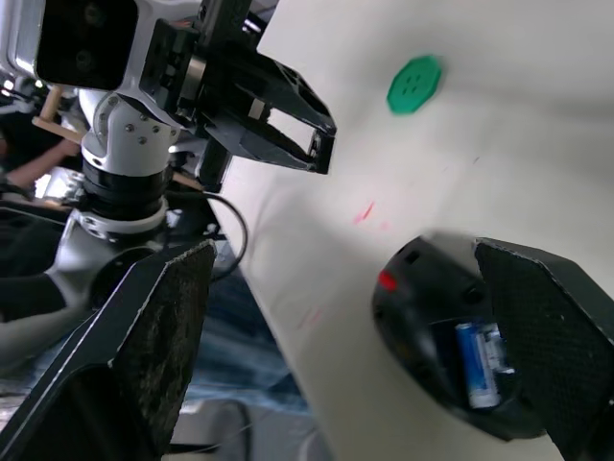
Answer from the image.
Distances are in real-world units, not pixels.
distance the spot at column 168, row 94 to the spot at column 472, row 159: 16.4cm.
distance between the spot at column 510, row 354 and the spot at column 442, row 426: 11.8cm.
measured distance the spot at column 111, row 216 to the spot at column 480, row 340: 25.6cm.
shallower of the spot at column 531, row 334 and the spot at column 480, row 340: The spot at column 531, row 334.
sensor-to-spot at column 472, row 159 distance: 21.1cm.
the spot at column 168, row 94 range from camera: 16.2cm.
